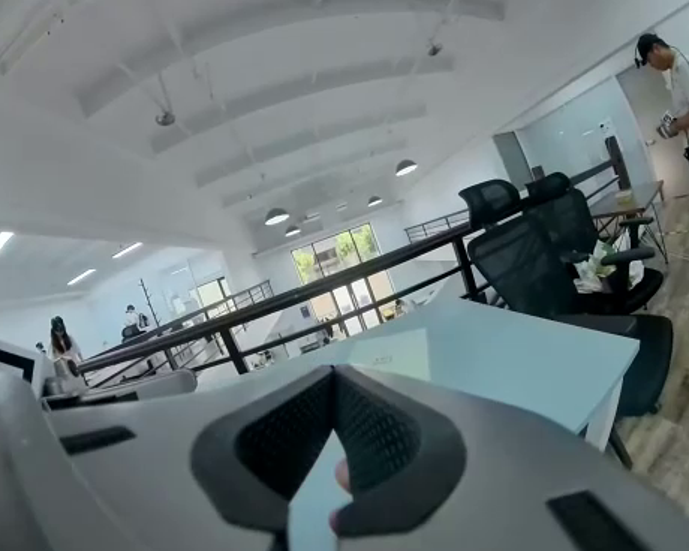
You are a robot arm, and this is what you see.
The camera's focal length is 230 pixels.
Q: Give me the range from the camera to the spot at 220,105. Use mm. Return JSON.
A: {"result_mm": 2501}
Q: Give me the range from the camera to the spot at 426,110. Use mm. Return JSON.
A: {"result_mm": 4626}
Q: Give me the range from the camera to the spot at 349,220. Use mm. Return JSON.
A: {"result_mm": 7136}
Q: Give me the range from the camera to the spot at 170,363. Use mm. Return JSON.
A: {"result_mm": 2285}
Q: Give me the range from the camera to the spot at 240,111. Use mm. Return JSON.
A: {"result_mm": 2719}
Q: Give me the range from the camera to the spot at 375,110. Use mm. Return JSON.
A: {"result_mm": 4152}
